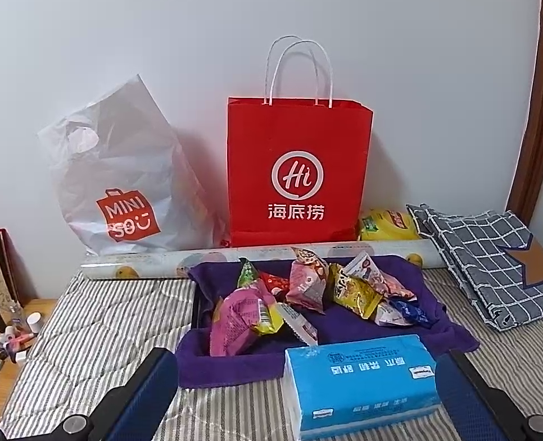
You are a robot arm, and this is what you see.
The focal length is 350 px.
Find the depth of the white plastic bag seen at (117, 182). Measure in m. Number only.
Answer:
0.488
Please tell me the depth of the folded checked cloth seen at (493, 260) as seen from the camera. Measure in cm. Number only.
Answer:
54.8
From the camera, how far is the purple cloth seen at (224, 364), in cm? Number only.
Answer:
34.5
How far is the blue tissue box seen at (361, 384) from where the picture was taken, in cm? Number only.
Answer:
28.9
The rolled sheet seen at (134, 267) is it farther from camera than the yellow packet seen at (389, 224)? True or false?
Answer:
False.
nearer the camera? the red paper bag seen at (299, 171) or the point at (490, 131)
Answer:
red paper bag seen at (299, 171)
